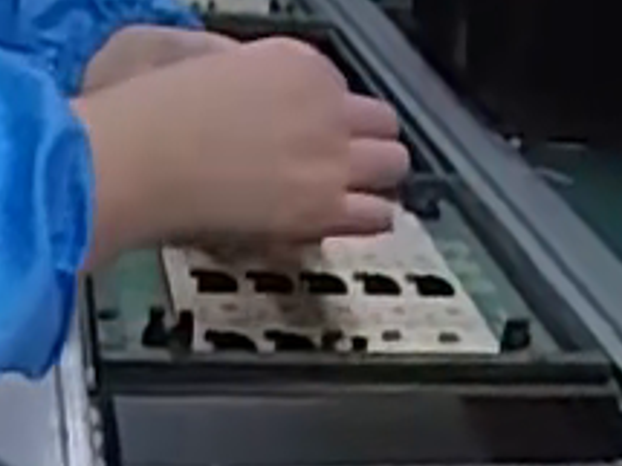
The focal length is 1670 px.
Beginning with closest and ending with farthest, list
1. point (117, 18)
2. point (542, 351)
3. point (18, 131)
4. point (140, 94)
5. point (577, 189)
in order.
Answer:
1. point (18, 131)
2. point (140, 94)
3. point (542, 351)
4. point (117, 18)
5. point (577, 189)

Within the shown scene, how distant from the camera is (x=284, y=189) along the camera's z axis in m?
0.579

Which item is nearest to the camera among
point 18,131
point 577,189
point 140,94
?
point 18,131

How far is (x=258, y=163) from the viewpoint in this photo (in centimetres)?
58.6

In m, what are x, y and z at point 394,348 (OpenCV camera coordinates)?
(0.034, 0.046, 0.667)

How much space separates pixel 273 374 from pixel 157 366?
0.140 feet

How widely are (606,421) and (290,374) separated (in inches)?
4.82

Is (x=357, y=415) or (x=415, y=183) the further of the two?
(x=415, y=183)

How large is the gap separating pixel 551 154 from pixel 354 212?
369 millimetres

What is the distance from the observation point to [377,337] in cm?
67.1

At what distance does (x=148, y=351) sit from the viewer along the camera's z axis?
628mm

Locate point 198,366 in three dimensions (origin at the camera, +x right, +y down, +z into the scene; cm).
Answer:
(-4.1, 4.9, 62.0)

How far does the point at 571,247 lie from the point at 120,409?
270 millimetres

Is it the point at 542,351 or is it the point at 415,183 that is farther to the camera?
the point at 415,183

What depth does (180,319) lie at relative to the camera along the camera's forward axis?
0.649 metres

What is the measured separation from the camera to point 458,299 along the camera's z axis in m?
0.710

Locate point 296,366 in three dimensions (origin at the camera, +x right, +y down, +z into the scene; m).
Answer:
(-0.005, 0.050, 0.634)

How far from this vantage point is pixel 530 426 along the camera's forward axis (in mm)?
629

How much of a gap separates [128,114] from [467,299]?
0.206 metres

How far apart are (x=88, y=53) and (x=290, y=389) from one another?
0.257 metres

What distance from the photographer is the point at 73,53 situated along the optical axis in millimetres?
813

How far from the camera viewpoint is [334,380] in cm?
63.6

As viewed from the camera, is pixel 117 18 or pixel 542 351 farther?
pixel 117 18
